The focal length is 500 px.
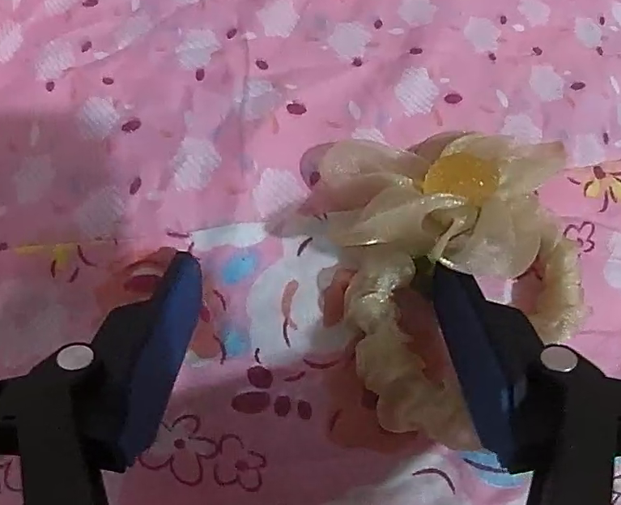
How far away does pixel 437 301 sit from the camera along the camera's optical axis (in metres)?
0.113

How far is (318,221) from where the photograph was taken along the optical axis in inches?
5.29

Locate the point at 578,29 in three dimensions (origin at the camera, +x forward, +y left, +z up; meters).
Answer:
(0.169, -0.111, 0.086)

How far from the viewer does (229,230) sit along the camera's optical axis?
5.20 inches

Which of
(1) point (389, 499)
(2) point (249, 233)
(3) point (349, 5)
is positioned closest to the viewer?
(1) point (389, 499)

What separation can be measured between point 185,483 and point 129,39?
13.9 cm

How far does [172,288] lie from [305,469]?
0.053 metres

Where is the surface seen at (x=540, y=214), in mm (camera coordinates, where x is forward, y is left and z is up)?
(131, -64, 8)

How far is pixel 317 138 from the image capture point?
144mm

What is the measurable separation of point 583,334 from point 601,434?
0.072 metres

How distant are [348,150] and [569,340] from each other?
0.084 metres

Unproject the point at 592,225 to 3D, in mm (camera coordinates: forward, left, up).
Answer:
(138, -87, 4)

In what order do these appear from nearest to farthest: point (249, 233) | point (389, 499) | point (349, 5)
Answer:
point (389, 499), point (249, 233), point (349, 5)

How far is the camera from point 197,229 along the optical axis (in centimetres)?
13.2

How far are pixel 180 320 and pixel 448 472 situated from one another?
0.074 m

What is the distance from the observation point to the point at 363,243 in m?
0.123

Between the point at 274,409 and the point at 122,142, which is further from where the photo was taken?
the point at 122,142

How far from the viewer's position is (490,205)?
0.115 metres

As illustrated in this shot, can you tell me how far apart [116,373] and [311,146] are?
89 mm

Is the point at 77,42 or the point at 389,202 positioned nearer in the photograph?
the point at 389,202

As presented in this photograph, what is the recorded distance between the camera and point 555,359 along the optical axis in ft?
0.261

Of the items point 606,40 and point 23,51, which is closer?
point 23,51

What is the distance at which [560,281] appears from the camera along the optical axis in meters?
0.123
